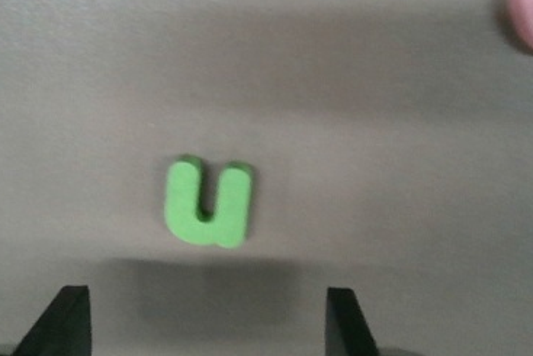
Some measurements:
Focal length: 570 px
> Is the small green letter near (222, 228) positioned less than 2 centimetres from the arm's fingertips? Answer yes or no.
no
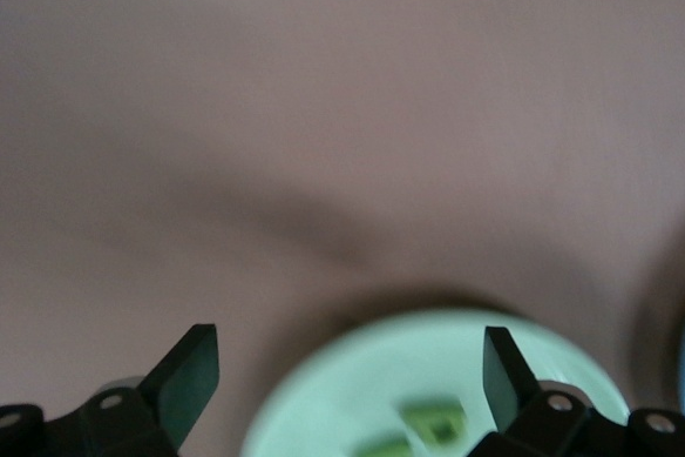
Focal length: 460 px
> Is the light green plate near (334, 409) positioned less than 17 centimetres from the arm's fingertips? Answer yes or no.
yes
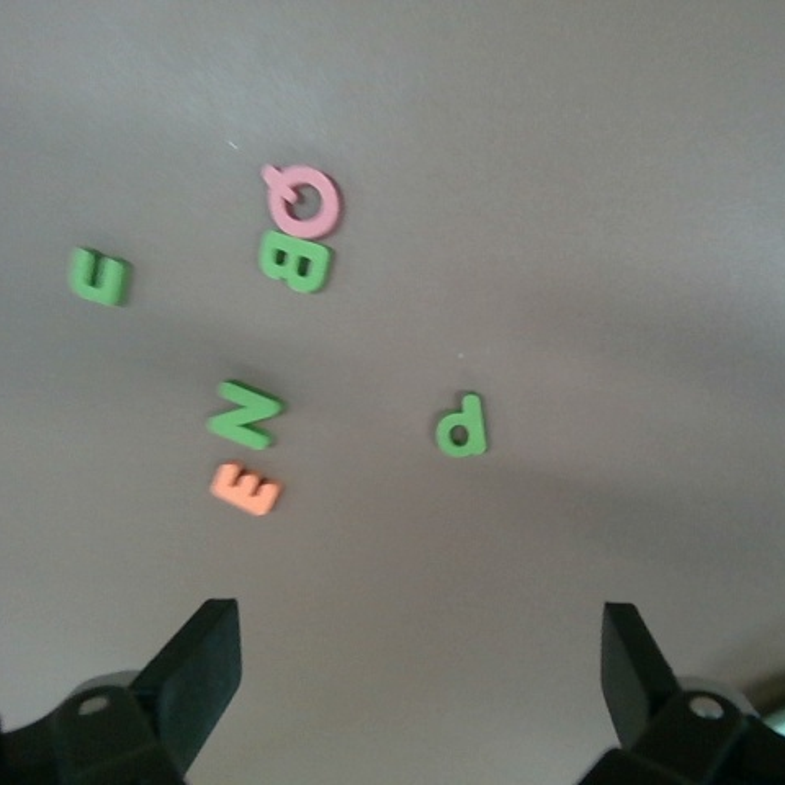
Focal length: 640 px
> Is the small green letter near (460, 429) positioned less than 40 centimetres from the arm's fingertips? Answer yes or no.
yes
